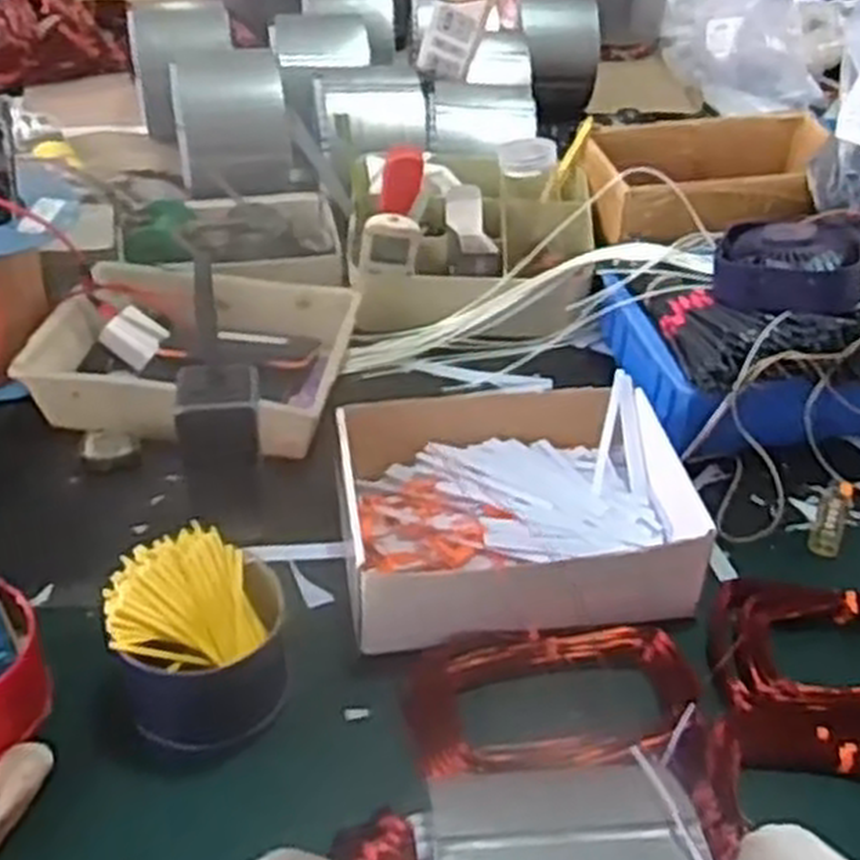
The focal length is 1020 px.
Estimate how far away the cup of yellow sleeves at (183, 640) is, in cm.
62.1
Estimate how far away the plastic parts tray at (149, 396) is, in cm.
86.8
